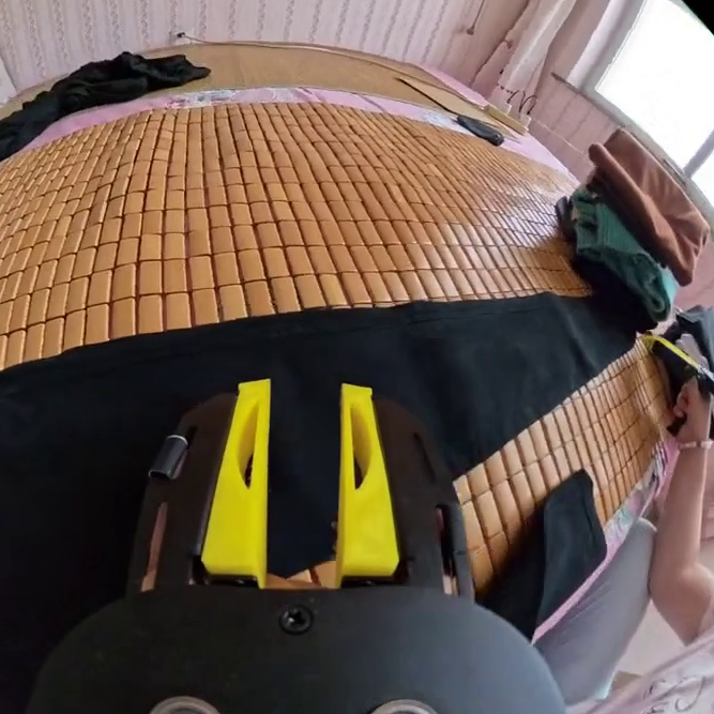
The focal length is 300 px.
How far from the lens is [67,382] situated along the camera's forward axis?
19.5 centimetres

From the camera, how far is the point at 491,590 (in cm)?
25.1

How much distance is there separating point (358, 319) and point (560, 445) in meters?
0.332

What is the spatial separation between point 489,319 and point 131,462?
17.89 inches

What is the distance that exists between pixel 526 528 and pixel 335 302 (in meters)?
0.355

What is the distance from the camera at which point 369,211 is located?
461 millimetres

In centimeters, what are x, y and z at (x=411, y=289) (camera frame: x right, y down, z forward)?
(7.5, -9.1, 40.3)

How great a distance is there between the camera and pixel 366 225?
440 millimetres

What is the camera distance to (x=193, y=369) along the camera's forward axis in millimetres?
246

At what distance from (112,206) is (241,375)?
13.89 inches

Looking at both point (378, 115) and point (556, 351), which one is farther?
point (378, 115)

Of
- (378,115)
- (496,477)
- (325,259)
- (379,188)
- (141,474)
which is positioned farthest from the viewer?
(378,115)

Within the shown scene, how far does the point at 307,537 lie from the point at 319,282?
0.282 metres

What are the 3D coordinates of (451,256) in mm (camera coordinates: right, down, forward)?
(155, -162, 469)

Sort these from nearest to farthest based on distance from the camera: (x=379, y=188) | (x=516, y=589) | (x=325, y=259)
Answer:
(x=516, y=589) < (x=325, y=259) < (x=379, y=188)

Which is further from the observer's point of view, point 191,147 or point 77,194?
point 191,147

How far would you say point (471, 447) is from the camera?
1.020 feet

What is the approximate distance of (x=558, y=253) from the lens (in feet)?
2.074

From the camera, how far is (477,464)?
1.020ft

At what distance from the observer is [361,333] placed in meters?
0.328

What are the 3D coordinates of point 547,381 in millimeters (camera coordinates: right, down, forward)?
(280, 30, 398)

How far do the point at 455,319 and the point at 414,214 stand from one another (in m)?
0.225
